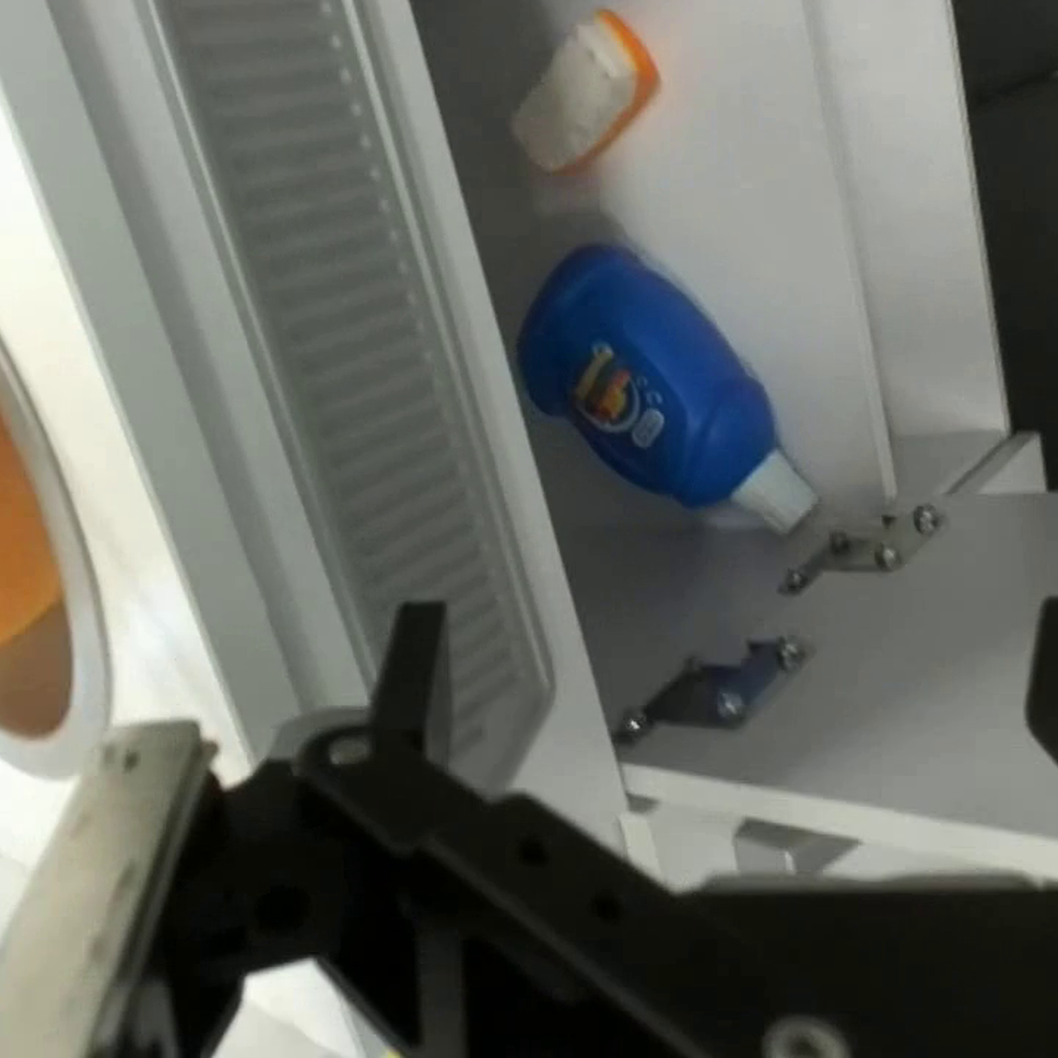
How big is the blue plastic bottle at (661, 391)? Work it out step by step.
Physical size: about 12.6 cm
Edge pixels: (541, 292), (807, 512)
Size in the image = sqrt((807 - 541)^2 + (512 - 292)^2) = 345 px
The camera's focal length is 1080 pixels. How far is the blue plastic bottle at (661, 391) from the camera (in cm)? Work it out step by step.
Distance from the camera = focal length * physical size / size in the image = 1080 * 12.6 / 345 = 39.4 cm
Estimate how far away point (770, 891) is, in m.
0.095
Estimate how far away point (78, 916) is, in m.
0.090
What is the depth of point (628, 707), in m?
0.292
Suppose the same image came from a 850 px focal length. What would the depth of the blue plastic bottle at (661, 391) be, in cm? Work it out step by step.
Distance from the camera = focal length * physical size / size in the image = 850 * 12.6 / 345 = 31.0 cm
